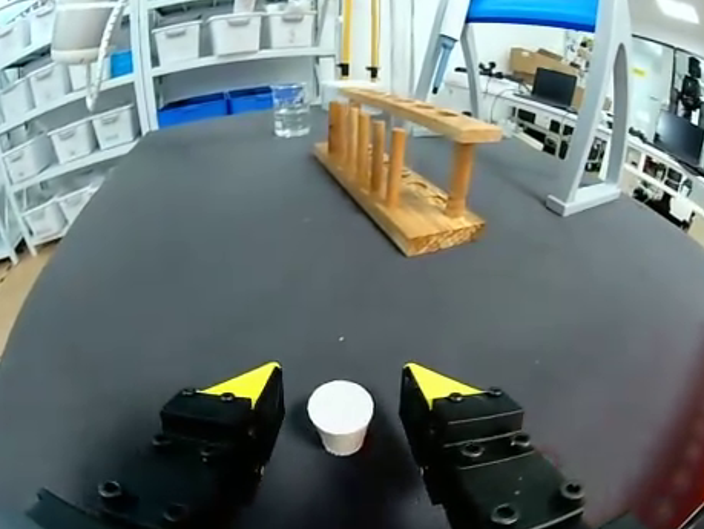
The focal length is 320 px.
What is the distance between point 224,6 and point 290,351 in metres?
2.354

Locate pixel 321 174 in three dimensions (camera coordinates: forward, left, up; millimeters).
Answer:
(338, 33, 97)

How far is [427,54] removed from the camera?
0.420 meters

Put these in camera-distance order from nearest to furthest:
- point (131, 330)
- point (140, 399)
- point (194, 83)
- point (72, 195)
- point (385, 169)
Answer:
point (140, 399)
point (131, 330)
point (385, 169)
point (72, 195)
point (194, 83)

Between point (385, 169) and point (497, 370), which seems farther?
point (385, 169)

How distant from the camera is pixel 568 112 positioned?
1447mm

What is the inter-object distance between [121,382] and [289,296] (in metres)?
0.106

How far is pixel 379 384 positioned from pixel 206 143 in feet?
1.608

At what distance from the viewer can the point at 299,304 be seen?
17.7 centimetres

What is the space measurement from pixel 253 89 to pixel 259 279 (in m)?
2.321

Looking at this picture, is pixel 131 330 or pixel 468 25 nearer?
pixel 131 330

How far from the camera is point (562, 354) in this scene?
0.464ft

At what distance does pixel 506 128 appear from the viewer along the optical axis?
2670 millimetres

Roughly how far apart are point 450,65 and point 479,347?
3114 mm

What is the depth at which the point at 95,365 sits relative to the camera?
0.422 feet

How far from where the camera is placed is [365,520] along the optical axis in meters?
0.087

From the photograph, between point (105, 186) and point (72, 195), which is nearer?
point (105, 186)

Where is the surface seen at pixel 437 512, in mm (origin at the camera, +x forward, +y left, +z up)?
(87, -31, -89)

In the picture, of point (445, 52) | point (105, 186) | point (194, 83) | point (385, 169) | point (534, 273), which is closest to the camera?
point (534, 273)

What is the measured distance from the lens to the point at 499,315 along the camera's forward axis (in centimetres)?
16.9

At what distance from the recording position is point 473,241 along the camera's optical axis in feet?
0.755

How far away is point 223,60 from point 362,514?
6.396 ft

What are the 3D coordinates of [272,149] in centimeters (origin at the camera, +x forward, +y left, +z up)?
(42.3, 11.1, 16.0)
